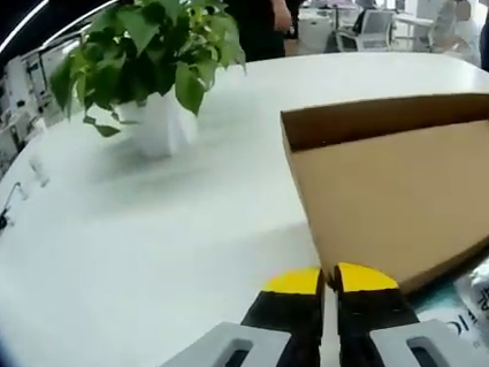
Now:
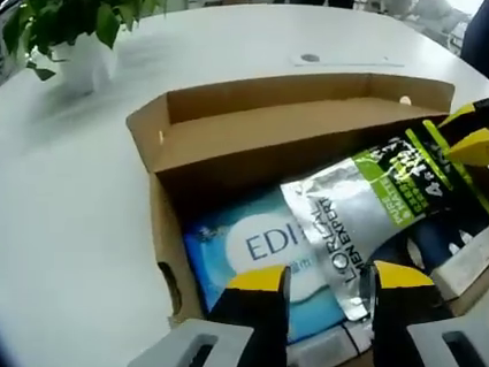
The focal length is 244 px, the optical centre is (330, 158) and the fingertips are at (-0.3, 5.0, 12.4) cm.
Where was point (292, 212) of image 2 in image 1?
[463, 301]
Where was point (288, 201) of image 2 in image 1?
[459, 293]
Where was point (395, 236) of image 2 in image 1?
out of view
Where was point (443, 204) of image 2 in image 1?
out of view
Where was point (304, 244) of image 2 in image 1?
[474, 328]
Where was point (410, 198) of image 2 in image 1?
out of view
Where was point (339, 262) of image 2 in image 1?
out of view
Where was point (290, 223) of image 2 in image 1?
[462, 313]
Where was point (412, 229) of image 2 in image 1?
out of view
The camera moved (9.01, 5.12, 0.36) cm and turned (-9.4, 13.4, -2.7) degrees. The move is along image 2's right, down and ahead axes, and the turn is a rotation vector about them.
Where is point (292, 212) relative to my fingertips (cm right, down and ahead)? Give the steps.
In image 1: (463, 301)
Lens distortion: too large to triangulate
Depth by eye: about 17.9 cm
Right of the camera = (x - centre x) * depth / focal length = (292 - 330) * 17.9 / 244 = -2.8 cm
Down from the camera = (y - centre y) * depth / focal length = (212 - 158) * 17.9 / 244 = 4.0 cm
Offset = (right, down, depth) - fingertips = (-2.8, 4.0, 17.9) - (-0.3, 5.0, 12.4) = (-2.5, -1.0, 5.5) cm
Between the fingers? no
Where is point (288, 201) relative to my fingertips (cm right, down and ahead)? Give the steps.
In image 1: (459, 293)
Lens distortion: too large to triangulate
Depth by eye: about 18.2 cm
Right of the camera = (x - centre x) * depth / focal length = (288 - 330) * 18.2 / 244 = -3.1 cm
Down from the camera = (y - centre y) * depth / focal length = (201 - 158) * 18.2 / 244 = 3.2 cm
Offset = (right, down, depth) - fingertips = (-3.1, 3.2, 18.2) - (-0.3, 5.0, 12.4) = (-2.8, -1.8, 5.8) cm
Between the fingers? no
